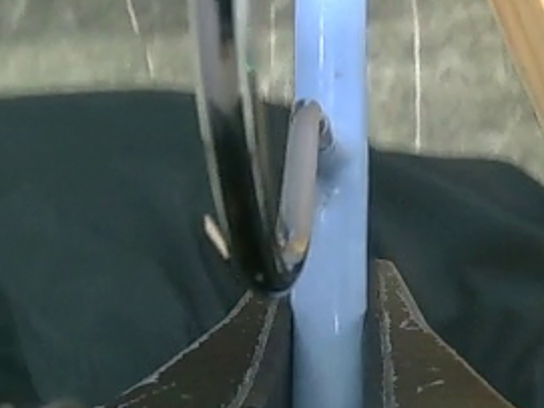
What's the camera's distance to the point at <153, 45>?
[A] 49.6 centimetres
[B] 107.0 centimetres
A
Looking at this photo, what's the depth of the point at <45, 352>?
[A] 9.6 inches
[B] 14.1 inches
B
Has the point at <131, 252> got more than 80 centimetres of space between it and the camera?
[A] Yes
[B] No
B
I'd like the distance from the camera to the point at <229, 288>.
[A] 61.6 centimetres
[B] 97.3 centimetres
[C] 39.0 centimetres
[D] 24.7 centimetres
C
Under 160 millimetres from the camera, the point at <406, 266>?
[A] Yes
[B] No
B
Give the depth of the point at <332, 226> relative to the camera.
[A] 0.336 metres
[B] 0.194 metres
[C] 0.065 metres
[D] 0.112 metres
D
